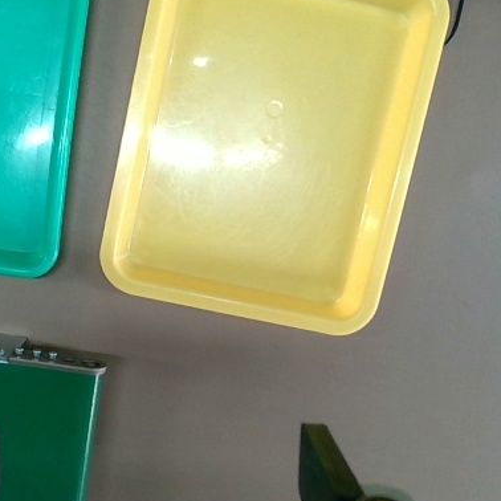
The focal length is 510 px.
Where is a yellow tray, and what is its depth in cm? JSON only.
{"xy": [288, 58], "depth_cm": 48.1}
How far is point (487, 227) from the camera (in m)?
0.506
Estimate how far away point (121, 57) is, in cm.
47.7
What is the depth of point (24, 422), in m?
0.440
